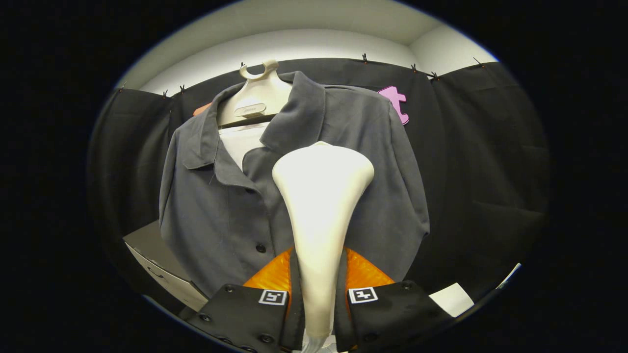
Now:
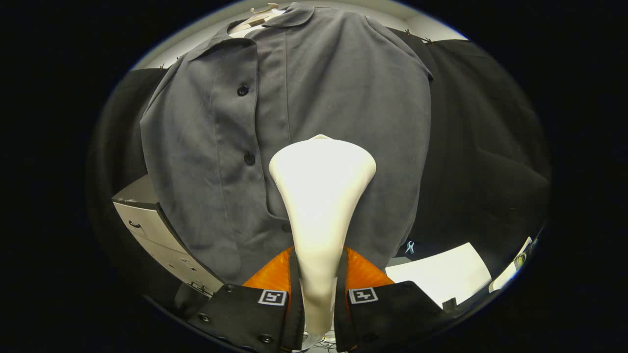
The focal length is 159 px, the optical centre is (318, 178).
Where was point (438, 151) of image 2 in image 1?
[437, 206]
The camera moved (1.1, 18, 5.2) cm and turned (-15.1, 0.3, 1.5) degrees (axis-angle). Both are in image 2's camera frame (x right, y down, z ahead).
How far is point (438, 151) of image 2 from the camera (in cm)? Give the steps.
In image 1: (437, 206)
Lens distortion: too large to triangulate
Depth ≈ 83.8 cm
